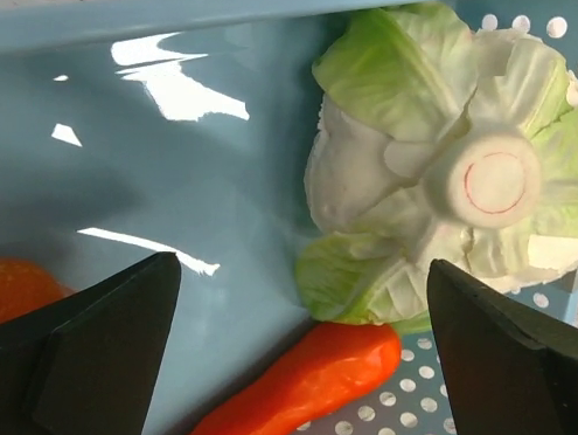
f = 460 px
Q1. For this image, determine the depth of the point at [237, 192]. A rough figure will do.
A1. ~188 mm

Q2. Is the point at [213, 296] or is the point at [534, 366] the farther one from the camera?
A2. the point at [213, 296]

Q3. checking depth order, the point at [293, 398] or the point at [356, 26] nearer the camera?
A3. the point at [356, 26]

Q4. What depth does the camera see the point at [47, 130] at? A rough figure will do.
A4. ~144 mm

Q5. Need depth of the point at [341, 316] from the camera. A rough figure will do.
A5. ~193 mm

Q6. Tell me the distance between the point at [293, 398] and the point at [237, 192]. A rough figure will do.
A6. ~101 mm

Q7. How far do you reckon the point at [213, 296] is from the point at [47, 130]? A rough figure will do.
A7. ~93 mm

